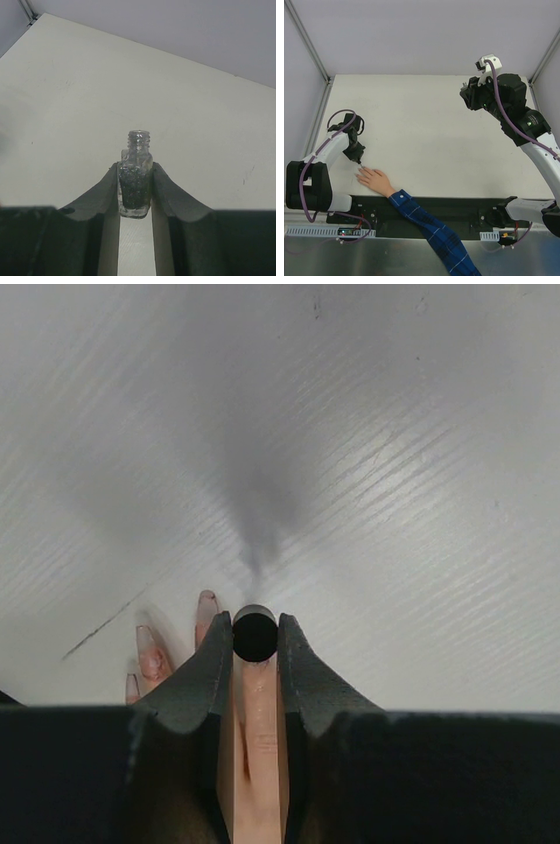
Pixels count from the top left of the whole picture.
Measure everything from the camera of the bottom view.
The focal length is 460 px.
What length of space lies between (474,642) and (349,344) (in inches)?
4.88

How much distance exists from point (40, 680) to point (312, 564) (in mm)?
139

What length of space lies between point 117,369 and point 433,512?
11.2 centimetres

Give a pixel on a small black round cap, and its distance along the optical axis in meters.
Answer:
(256, 634), 0.120 meters

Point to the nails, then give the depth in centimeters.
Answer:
(206, 599), 17.9 centimeters

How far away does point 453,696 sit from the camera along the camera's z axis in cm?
20.2

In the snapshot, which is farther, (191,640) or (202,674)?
(191,640)

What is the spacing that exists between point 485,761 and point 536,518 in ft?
0.49

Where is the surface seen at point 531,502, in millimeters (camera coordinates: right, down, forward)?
(84, -21, 156)

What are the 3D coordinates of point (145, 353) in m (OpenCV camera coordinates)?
(-0.040, -0.063, 0.136)

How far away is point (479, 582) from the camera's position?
0.566 feet

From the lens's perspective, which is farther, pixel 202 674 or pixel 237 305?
pixel 237 305

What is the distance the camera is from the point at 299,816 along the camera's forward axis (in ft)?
0.22

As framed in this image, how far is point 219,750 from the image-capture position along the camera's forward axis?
74mm

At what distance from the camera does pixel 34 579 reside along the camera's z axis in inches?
7.04

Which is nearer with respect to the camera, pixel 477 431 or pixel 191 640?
pixel 477 431

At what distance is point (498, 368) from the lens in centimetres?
13.5

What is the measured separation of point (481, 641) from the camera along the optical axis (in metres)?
0.19

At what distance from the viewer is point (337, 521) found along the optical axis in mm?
162
